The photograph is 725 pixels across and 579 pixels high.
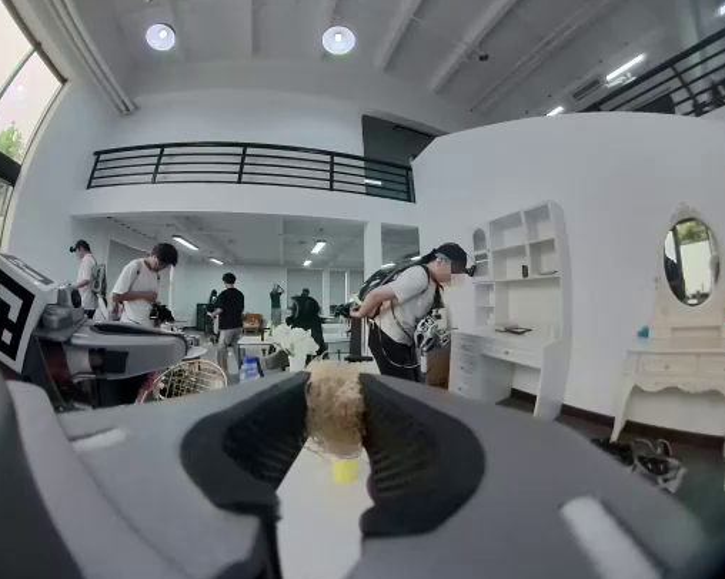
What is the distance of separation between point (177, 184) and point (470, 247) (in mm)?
4167

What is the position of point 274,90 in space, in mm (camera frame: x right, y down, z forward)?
(-1571, -3747, 2860)

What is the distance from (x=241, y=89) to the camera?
104.71 inches

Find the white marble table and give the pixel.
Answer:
(324, 532)

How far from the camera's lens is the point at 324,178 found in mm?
3299

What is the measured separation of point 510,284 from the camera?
7.070 feet

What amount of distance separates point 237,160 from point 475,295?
13.019ft

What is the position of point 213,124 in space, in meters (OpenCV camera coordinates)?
(-2.547, -2.851, 2.571)

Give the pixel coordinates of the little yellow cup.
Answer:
(346, 469)

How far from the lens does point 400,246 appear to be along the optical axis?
19.858 ft

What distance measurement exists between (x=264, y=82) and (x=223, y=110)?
1005 mm

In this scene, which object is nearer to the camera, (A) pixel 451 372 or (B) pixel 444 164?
(A) pixel 451 372

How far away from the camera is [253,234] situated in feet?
13.620

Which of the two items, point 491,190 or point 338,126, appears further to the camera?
point 338,126

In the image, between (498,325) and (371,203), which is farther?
(371,203)

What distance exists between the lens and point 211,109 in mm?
2523

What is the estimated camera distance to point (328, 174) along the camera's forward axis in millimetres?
3339

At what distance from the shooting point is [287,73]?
9.431 feet

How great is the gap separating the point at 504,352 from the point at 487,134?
98.51 inches
